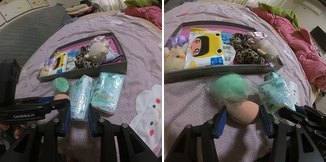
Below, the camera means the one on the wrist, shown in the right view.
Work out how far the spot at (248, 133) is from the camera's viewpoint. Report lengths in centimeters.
About 11.5 centimeters from the camera.

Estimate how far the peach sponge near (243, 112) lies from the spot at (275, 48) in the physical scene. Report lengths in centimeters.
Around 16.4 centimeters, point to point.

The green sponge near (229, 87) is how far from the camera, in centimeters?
Maybe 9.6 centimeters.

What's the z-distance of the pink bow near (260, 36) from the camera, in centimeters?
Maybe 17.2 centimeters.

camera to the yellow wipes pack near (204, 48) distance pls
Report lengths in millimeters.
115 millimeters from the camera.

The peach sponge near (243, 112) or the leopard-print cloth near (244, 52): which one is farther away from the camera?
The leopard-print cloth, it's more distant.

